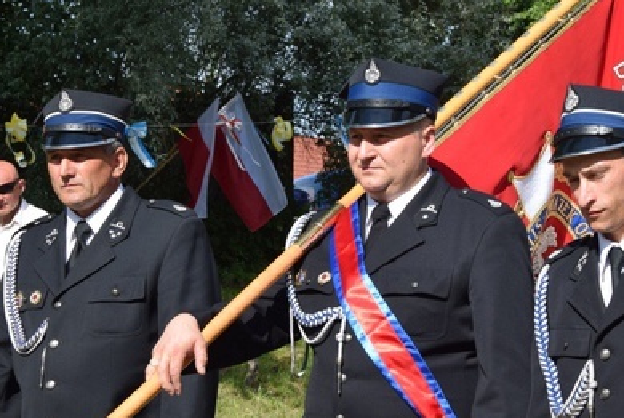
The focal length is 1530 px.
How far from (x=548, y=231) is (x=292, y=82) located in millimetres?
16105

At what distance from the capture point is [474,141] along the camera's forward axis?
5628 mm

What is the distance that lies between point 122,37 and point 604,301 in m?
16.2

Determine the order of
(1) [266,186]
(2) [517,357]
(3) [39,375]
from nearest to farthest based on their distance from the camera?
(2) [517,357] < (3) [39,375] < (1) [266,186]

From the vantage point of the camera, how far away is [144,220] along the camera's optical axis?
474cm

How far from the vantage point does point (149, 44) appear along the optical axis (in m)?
19.6

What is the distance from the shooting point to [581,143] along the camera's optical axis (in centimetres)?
381

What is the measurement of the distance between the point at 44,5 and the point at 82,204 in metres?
15.4

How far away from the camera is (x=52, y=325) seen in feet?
15.3

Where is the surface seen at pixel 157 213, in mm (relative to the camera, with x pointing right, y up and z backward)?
(-477, -15, -4766)

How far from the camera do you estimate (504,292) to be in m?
3.99

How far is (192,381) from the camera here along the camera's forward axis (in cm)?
450

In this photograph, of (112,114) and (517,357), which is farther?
(112,114)

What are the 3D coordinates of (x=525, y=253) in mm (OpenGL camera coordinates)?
(577, -121, -4124)

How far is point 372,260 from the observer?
4.22 meters

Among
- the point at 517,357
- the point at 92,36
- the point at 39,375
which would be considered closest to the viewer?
the point at 517,357

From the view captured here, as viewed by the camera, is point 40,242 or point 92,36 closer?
point 40,242

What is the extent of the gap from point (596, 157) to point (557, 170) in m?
2.16

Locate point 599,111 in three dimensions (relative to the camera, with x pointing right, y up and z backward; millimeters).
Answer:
(718, 244, -3824)

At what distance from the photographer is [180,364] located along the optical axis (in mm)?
4113

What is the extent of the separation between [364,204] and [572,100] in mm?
746

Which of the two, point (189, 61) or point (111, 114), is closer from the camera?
point (111, 114)

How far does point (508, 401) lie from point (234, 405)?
30.6 feet
